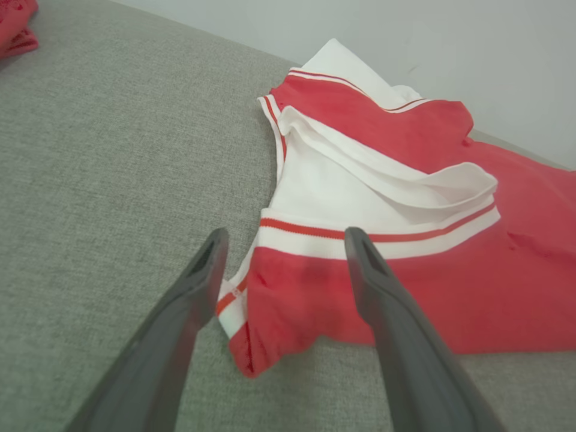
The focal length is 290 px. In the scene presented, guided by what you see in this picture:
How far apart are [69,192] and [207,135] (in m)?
0.082

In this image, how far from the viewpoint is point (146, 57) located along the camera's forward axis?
0.218 metres

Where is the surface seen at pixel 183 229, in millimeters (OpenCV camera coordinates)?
(-49, 6, 136)

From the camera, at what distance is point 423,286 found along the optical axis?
15.6 cm

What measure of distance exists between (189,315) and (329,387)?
0.077m

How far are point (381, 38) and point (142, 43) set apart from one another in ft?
1.209

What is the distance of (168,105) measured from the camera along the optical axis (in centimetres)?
18.7

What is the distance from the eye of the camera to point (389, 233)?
0.541 feet

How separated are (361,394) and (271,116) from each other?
16.7cm

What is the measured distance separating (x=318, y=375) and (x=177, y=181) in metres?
0.115

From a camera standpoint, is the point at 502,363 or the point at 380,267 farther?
the point at 502,363

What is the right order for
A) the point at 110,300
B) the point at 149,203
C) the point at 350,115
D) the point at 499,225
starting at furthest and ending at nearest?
the point at 350,115 > the point at 499,225 > the point at 149,203 > the point at 110,300

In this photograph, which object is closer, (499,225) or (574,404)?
(574,404)

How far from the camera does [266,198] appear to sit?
16.4cm

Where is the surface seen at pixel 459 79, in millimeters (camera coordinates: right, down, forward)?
(292, -232, 496)

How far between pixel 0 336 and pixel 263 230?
105mm

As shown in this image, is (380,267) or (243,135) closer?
(380,267)

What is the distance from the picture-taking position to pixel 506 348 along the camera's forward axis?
15.5 centimetres

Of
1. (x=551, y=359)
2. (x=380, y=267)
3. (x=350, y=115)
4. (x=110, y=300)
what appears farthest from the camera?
(x=350, y=115)

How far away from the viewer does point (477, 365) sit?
0.148 meters

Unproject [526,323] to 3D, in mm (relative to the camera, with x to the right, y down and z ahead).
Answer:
(141, 63, 165)

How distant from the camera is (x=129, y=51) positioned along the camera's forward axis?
216mm

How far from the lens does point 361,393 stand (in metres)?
0.120
